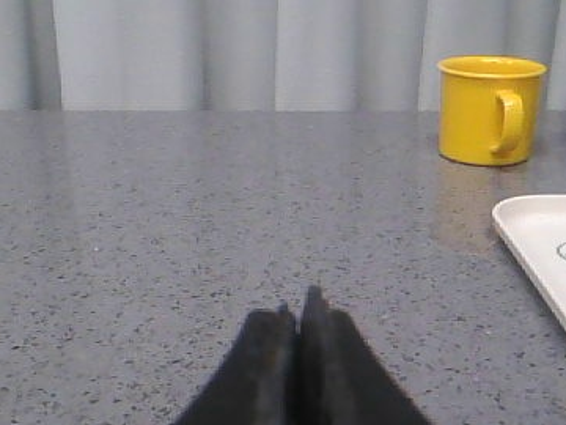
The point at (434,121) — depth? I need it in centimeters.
Approximately 69.1 cm.

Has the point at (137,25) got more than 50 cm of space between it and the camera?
Yes.

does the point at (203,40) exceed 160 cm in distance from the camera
No.

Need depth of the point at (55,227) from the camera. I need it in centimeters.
Approximately 45.1 cm.

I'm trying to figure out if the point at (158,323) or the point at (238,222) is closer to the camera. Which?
The point at (158,323).

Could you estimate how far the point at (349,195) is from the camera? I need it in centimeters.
Approximately 49.8 cm.

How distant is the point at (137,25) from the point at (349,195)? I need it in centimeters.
Approximately 30.9 cm.

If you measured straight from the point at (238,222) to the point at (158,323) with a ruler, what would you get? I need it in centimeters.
Approximately 12.4 cm.

